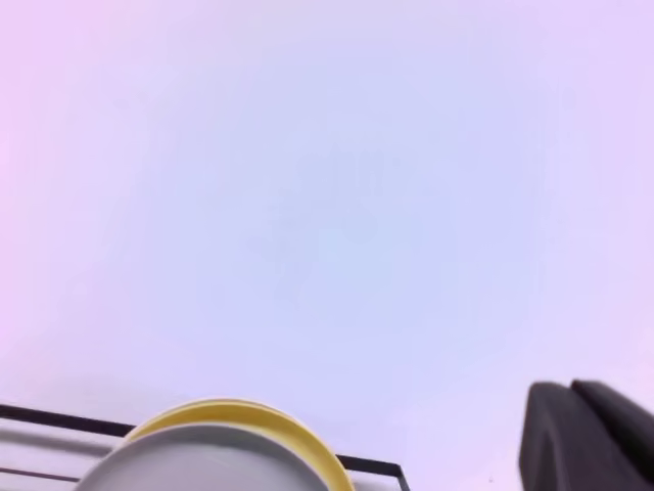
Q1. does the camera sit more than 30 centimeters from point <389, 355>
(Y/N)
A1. Y

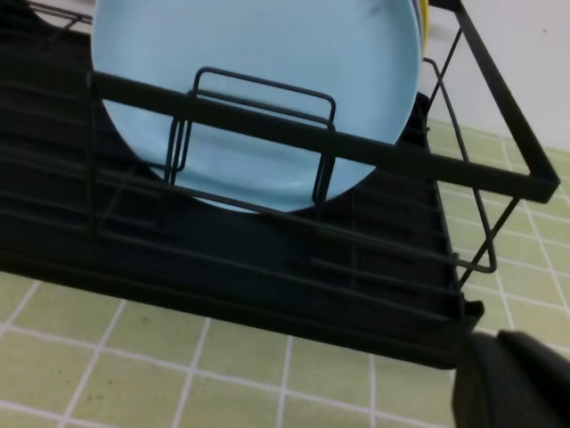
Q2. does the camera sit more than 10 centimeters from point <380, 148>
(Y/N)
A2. Y

